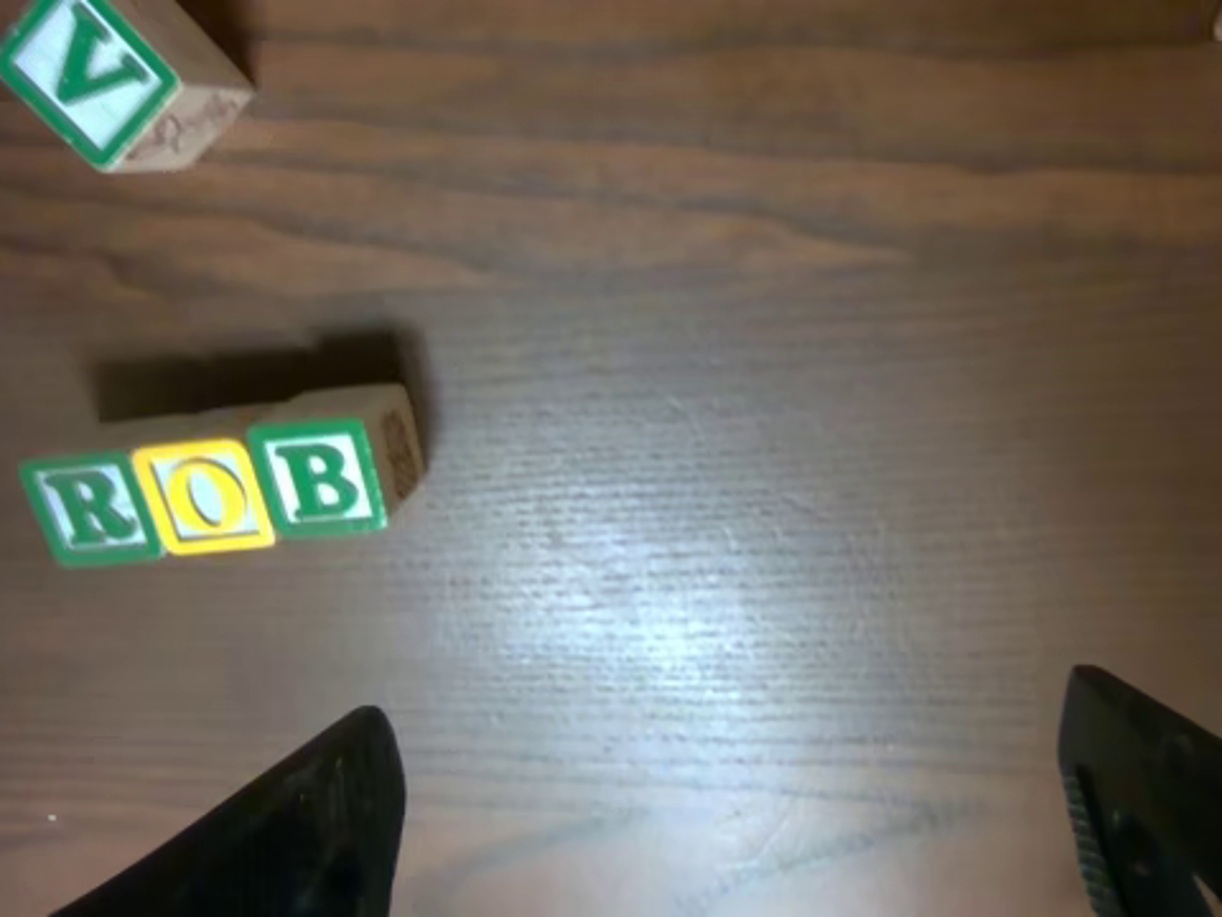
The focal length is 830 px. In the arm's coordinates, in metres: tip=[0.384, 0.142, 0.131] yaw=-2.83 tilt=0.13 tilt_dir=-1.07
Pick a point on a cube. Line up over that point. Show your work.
Cube: pixel (334, 441)
Spot straight below the gripper: (716, 429)
Error right in the picture ≈ -0.092 m
Error up in the picture ≈ 0.004 m
Picture right, in the arm's axes = (cos(yaw), sin(yaw)) = (cos(-2.83), sin(-2.83)) = (-0.952, -0.307)
Picture up, in the arm's axes = (-sin(yaw), cos(yaw)) = (0.307, -0.952)
Move = error right × picture right + error up × picture up = -0.092 × (-0.952, -0.307) + 0.004 × (0.307, -0.952) = (0.089, 0.024) m
New position = tip + move = (0.384, 0.142) + (0.089, 0.024) = (0.473, 0.166) m
Distance to move = √(0.089² + 0.024²) = 0.092 m
Lined up already (within 0.02 m)? 0.092 ≥ 0.02, so no
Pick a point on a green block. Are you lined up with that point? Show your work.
Green block: pixel (85, 495)
Spot straight below the gripper: (716, 429)
Error right in the picture ≈ -0.159 m
Error up in the picture ≈ -0.010 m
Picture right, in the arm's axes = (cos(yaw), sin(yaw)) = (cos(-2.83), sin(-2.83)) = (-0.952, -0.307)
Picture up, in the arm's axes = (-sin(yaw), cos(yaw)) = (0.307, -0.952)
Move = error right × picture right + error up × picture up = -0.159 × (-0.952, -0.307) + (-0.010) × (0.307, -0.952) = (0.148, 0.058) m
New position = tip + move = (0.384, 0.142) + (0.148, 0.058) = (0.532, 0.200) m
Distance to move = √(0.148² + 0.058²) = 0.159 m
Lined up (within 0.02 m)? 0.159 ≥ 0.02, so no
